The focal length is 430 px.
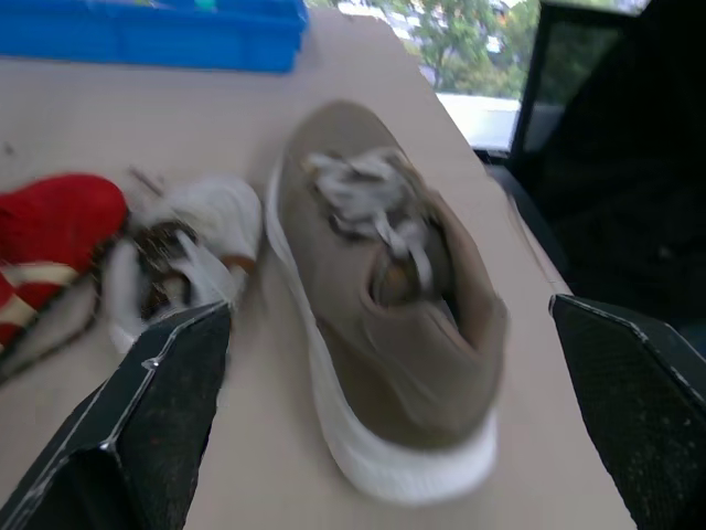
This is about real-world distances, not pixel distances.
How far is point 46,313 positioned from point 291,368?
13.3 cm

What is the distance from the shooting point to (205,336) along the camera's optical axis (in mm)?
87

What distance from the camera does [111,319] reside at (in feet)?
0.59

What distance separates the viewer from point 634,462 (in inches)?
2.83

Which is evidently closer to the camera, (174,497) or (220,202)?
(174,497)

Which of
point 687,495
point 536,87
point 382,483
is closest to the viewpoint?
point 687,495

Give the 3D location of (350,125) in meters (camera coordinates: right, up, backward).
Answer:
(-0.003, 0.095, -0.293)

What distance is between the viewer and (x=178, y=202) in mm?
245

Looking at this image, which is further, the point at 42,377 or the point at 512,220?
the point at 512,220

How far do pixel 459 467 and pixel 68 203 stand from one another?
24.3cm

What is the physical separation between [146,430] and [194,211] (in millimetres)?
198

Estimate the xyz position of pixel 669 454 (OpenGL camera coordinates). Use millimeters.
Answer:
(47, -28, -64)

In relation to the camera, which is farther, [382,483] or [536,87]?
[536,87]

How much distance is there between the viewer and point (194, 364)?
0.262 feet

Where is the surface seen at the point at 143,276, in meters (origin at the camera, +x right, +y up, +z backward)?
(-0.096, -0.005, -0.197)

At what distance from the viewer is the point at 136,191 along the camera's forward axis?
0.28m

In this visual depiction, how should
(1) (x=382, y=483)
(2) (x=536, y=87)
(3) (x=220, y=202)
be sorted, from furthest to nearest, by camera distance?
(2) (x=536, y=87) > (3) (x=220, y=202) > (1) (x=382, y=483)

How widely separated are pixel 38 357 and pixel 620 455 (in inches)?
9.59

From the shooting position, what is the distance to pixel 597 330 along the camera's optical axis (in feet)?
0.27

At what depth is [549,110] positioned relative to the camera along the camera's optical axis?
0.83 meters

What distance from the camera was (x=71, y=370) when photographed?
8.24 inches

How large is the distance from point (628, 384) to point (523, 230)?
0.918ft

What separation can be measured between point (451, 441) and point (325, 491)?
0.06 m
